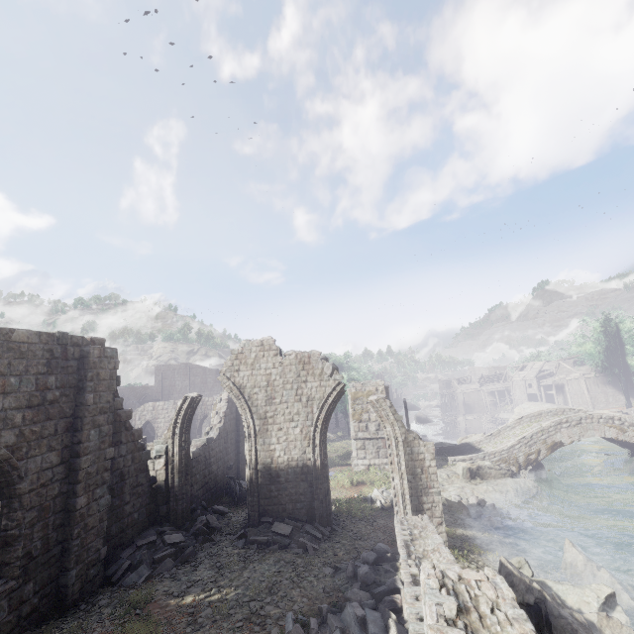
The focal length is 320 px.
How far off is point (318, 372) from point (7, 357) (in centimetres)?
962

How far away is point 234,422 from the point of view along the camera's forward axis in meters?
22.4

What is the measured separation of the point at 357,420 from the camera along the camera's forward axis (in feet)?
75.1

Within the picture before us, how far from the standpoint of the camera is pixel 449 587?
3.32 metres

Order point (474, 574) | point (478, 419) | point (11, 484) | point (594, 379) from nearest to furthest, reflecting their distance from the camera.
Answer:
1. point (474, 574)
2. point (11, 484)
3. point (594, 379)
4. point (478, 419)

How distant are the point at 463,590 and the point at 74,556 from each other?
34.5ft

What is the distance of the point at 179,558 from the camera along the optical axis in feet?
34.8

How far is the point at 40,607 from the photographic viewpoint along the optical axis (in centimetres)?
797

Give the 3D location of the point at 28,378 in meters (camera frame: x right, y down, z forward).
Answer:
(-7.44, 1.60, 8.17)

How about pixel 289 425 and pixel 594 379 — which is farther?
pixel 594 379

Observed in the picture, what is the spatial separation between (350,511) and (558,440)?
1765cm

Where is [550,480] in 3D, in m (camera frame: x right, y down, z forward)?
(16.69, 11.73, 22.67)

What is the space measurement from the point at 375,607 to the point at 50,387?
32.7ft

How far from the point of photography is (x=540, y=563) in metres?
12.6

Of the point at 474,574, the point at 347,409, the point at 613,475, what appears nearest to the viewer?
the point at 474,574

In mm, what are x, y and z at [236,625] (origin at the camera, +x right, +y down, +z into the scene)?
(-1829, 6989, 7180)

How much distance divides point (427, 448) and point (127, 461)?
37.0 ft

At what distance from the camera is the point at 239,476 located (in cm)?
2203

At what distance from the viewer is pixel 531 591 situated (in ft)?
28.0

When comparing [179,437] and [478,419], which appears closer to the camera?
[179,437]

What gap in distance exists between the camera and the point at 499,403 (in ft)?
252

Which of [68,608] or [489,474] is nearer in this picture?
[68,608]

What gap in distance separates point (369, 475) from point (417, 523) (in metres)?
13.4
